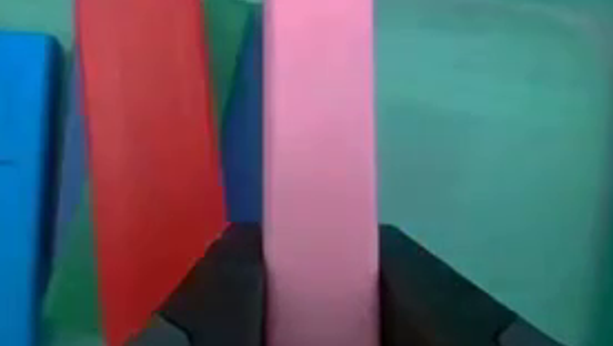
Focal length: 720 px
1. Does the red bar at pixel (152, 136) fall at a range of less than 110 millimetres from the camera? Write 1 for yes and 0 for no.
0
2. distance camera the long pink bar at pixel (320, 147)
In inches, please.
about 3.6 inches
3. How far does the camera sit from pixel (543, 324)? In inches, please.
about 7.6 inches
